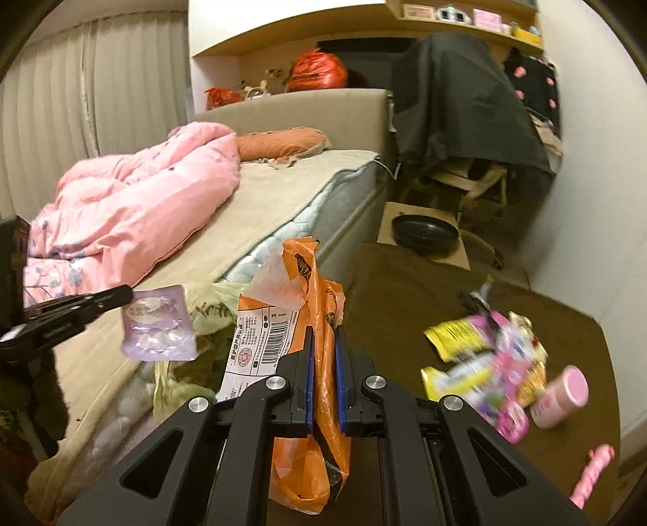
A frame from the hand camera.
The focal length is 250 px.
* **depth reading for the surface at (397, 98):** 0.837m
* **lens-to-surface at (321, 131) distance:** 1.143m
* **closer one (the surface at (457, 213), the surface at (433, 101)):** The surface at (433, 101)
* **viewer distance to the surface at (328, 68):** 1.048m
